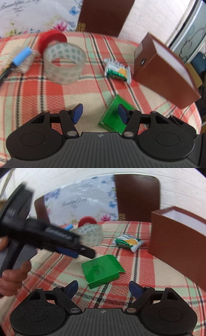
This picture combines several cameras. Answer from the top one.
1. How far does the camera sit from the spot at (115,51) (inches)?
12.0 in
2. Which is further into the scene, the spot at (82,22) or the open brown box at (163,72)?
the spot at (82,22)
3. If I'm looking through this camera, how far away is the spot at (155,127) (inches)?
2.4 in
4. Distance of the spot at (151,100) from the lens (inches)?
9.2 in
5. Which one is closer up, the spot at (102,79) or the spot at (129,5)?
the spot at (102,79)
6. Camera distance of the spot at (165,94) (inches)?
9.8 in
7. what's the real distance the open brown box at (163,72) to the spot at (102,79)
(Unit: inches)
6.0 in
